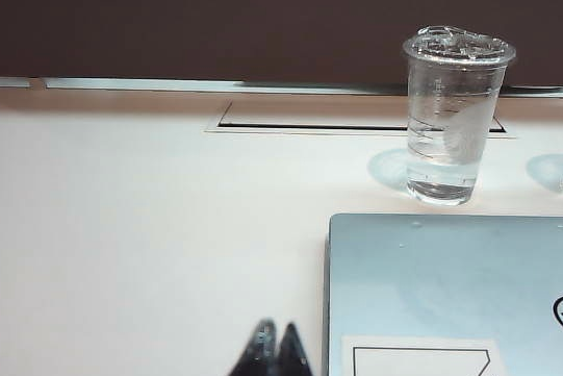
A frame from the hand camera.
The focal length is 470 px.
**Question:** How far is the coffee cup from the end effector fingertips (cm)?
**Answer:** Roughly 34.2 cm.

